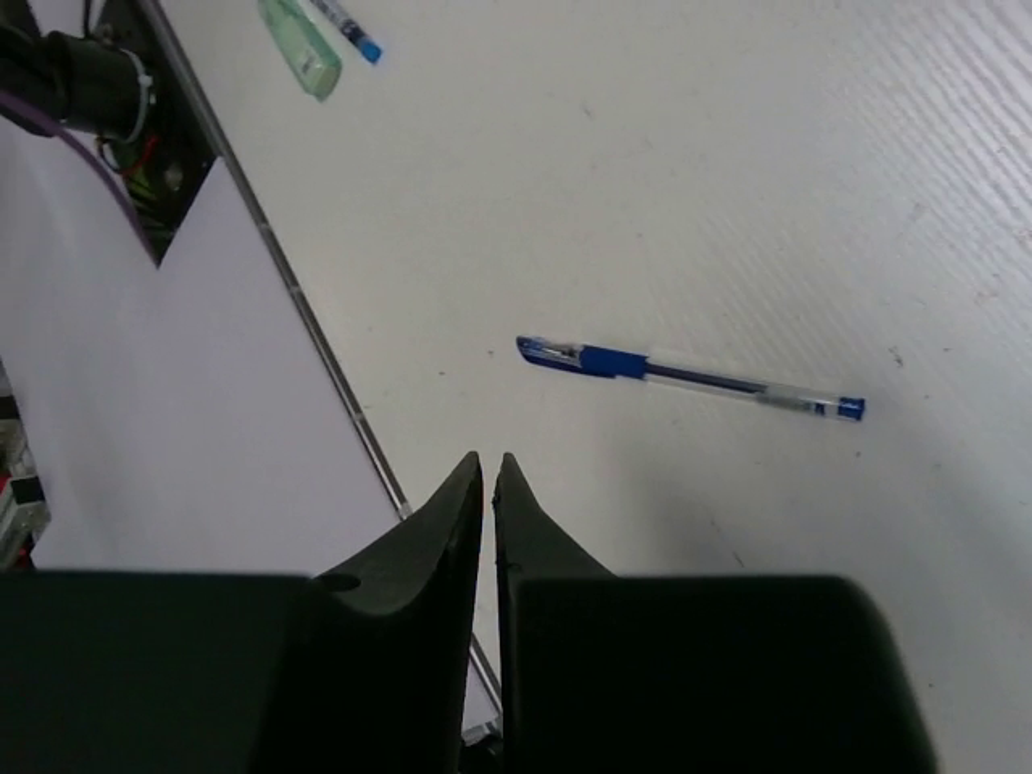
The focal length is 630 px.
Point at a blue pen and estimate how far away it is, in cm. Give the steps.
Pixel: (582, 358)
Opposite edges: (518, 347), (864, 408)
Apparent span = √((864 − 518)² + (408 − 347)²) = 351 px
Physical span ≈ 14.8 cm
Distance from the camera = focal length × physical span / apparent span = 630 × 14.8 / 351 = 26.6 cm
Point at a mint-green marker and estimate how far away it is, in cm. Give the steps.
Pixel: (313, 63)
Opposite edges: (284, 55), (318, 31)
Apparent span = √((318 − 284)² + (55 − 31)²) = 42 px
Physical span ≈ 2.5 cm
Distance from the camera = focal length × physical span / apparent span = 630 × 2.5 / 42 = 37.5 cm
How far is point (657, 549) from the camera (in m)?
0.28
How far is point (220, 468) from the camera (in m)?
0.48
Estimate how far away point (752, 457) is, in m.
0.25
